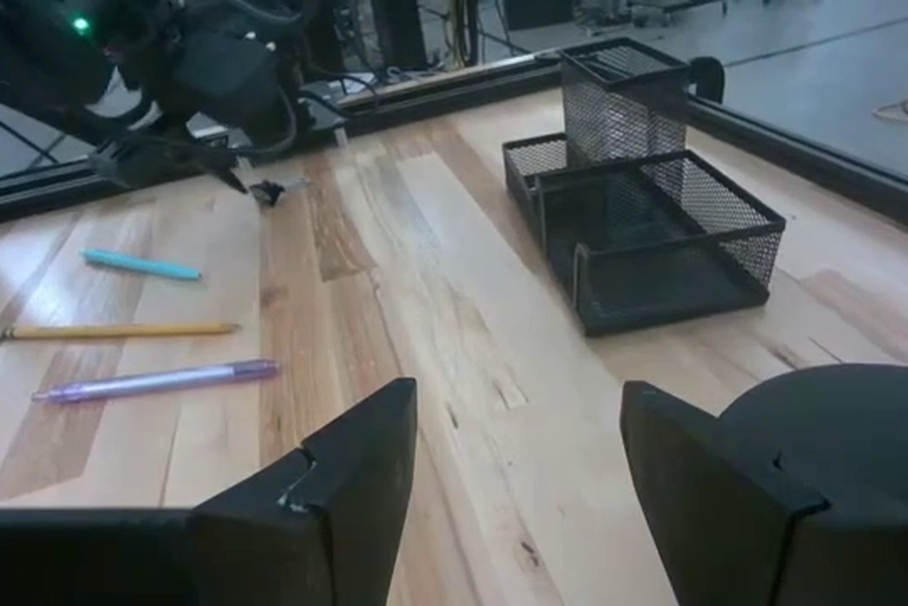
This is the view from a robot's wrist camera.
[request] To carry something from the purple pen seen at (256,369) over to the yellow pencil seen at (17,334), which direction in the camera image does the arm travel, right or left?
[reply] left
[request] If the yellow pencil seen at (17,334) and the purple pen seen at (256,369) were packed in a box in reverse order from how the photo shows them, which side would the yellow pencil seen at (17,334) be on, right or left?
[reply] right
